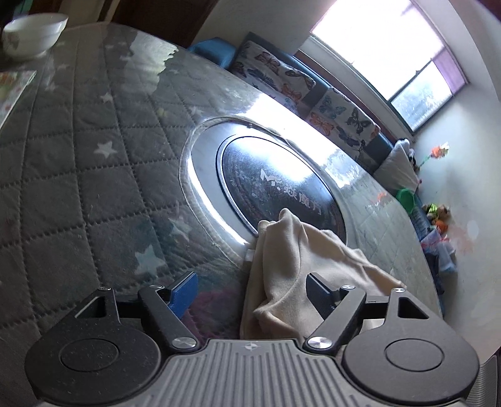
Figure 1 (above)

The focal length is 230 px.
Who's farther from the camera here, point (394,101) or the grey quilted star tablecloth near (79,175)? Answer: Point (394,101) is the more distant one.
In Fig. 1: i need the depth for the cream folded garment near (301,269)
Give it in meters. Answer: 0.20 meters or so.
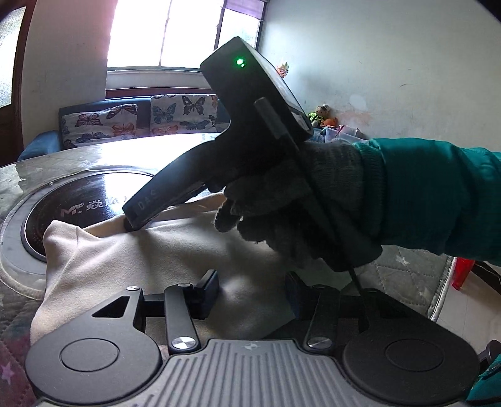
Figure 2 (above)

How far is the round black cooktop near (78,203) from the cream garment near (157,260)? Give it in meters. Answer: Just about 0.19 meters.
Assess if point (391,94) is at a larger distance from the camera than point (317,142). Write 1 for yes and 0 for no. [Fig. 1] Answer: 1
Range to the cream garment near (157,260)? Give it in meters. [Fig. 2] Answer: Estimated at 0.17 meters.
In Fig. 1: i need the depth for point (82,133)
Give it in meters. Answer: Around 0.18 meters.
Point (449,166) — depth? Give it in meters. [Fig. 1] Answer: Around 1.93 meters.
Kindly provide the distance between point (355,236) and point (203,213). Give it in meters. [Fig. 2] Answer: Somewhere around 0.15 meters.
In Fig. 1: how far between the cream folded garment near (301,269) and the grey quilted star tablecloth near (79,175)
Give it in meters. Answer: Around 0.21 meters.
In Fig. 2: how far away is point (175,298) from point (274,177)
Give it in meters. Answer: Approximately 0.09 meters.
